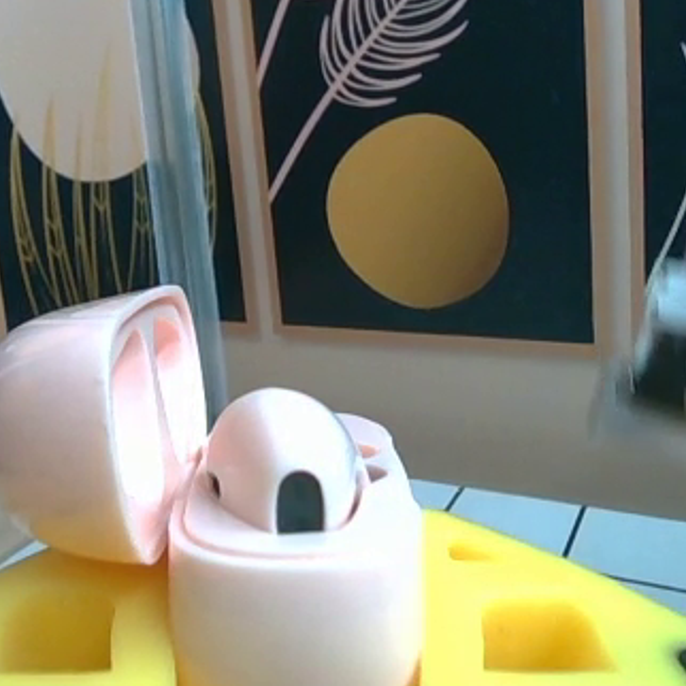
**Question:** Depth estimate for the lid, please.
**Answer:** about 2.7 inches

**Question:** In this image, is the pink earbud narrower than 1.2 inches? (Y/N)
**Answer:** Y

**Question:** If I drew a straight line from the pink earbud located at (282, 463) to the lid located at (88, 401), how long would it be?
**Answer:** about 0.7 inches

